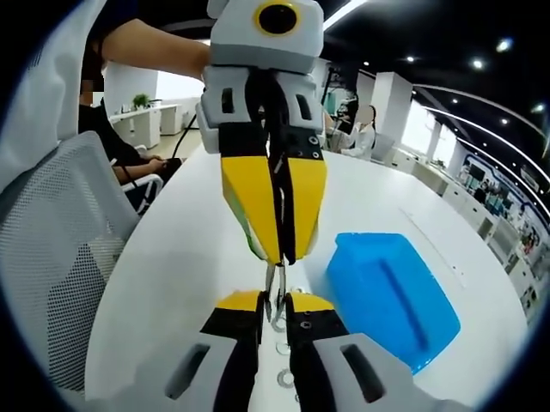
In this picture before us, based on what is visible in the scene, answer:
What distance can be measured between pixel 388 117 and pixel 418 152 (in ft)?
6.07

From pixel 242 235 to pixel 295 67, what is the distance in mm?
202

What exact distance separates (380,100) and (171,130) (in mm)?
4809

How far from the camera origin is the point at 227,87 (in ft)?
0.29

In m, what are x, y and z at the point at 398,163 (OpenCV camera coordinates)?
(2.330, -0.896, 2.833)

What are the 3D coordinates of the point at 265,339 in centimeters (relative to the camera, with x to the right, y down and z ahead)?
(-1.0, 11.4, 13.0)

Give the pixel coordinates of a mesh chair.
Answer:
(60, 249)

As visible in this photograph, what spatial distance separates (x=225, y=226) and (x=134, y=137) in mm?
3567

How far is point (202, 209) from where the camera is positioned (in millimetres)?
267

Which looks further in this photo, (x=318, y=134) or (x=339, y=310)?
(x=339, y=310)

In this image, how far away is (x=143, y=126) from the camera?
230.3 centimetres

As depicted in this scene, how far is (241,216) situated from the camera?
0.08 meters

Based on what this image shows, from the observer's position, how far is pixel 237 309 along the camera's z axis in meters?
0.08

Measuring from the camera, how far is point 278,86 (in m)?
0.10

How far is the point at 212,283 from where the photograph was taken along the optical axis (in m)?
0.17

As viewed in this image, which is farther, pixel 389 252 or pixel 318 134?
pixel 389 252

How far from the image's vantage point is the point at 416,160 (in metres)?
2.26

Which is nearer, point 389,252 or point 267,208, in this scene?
point 267,208
